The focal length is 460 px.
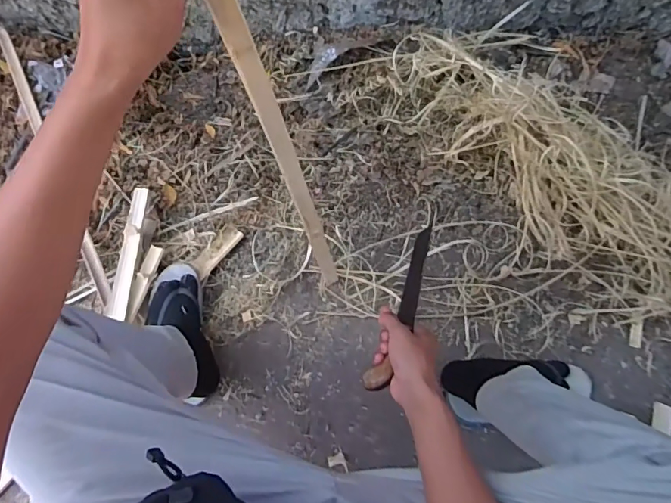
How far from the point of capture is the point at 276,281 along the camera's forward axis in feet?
3.06

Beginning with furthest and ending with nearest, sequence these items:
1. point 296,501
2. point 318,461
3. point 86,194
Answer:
point 318,461 > point 296,501 > point 86,194

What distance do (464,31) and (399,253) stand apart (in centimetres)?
51.4

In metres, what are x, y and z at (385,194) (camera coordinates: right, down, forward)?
(0.101, -0.121, 0.931)

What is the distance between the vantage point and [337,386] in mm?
885

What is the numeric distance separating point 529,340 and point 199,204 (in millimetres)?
709

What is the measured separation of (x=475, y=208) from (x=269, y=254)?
430mm

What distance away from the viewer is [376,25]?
0.96 m

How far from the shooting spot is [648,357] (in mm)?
909

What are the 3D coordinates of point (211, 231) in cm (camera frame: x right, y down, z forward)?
(-25.6, -4.4, 93.0)

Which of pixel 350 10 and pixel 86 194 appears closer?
pixel 86 194

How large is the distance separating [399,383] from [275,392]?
367 mm

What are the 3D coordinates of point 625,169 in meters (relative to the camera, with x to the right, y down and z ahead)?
(0.528, -0.153, 0.836)

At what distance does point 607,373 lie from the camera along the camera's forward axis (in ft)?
2.97

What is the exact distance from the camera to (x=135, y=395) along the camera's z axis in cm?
48.6

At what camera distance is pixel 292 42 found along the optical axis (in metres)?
0.97

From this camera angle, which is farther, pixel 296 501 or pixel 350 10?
pixel 350 10

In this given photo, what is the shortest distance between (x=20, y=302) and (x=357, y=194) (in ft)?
2.27

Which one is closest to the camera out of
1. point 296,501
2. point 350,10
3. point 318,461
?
point 296,501

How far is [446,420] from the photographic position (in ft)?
1.72

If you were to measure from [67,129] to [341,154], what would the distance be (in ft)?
2.31

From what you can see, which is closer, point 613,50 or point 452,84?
point 452,84

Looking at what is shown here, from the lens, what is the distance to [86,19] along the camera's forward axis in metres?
0.27
